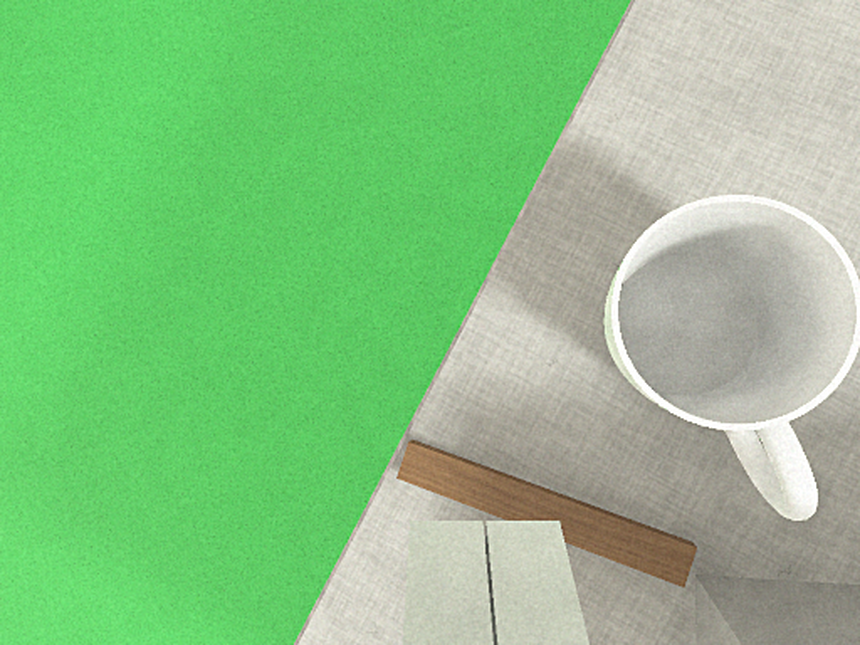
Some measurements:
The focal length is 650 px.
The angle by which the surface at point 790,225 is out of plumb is 1 deg.
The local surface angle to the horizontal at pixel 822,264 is 89 deg.
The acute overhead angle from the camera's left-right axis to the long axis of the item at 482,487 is 18 deg.
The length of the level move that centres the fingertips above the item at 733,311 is 0.08m.
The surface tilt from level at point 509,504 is 0 deg.
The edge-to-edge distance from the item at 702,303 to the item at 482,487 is 0.04m.
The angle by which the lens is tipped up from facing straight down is 11 deg.
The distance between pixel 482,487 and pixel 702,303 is 0.12m.
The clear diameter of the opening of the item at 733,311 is 0.07m.
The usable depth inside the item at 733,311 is 0.08m.
